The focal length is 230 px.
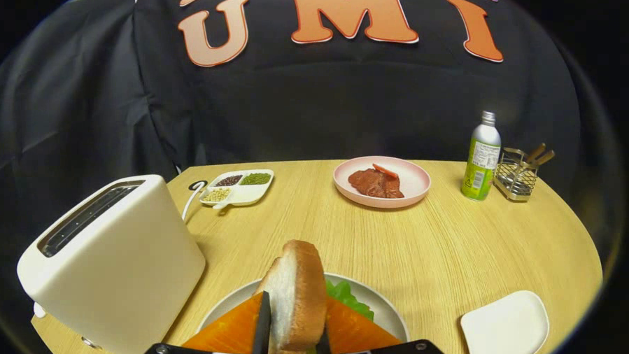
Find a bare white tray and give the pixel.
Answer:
(504, 334)

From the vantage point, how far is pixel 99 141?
1.886 feet

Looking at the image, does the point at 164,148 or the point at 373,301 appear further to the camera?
the point at 164,148

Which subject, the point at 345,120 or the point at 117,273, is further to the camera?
the point at 345,120

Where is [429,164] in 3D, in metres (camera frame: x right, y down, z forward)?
(0.338, -0.052, 0.617)

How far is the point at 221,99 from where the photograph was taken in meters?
0.774

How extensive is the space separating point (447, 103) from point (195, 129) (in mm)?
970

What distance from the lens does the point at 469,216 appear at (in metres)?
0.356

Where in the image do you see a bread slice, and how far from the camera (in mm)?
[294, 299], 91 mm

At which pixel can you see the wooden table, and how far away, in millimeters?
[437,250], 286 millimeters

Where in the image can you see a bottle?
[482, 155]

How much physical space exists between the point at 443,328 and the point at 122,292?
1.047 feet

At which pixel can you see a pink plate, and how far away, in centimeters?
(417, 187), 46.4 centimeters

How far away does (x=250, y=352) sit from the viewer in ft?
0.205

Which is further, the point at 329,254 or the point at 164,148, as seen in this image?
the point at 164,148

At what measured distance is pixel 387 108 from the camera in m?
0.651

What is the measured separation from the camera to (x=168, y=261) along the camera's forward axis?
0.631 feet

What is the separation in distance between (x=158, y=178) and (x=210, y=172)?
487 mm

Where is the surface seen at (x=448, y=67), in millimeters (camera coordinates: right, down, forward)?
(412, -392, 527)

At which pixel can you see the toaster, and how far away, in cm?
[116,264], 12.4 cm

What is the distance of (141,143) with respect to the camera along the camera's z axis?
2.503 ft

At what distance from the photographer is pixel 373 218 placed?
0.385m

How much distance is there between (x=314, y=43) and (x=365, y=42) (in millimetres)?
153
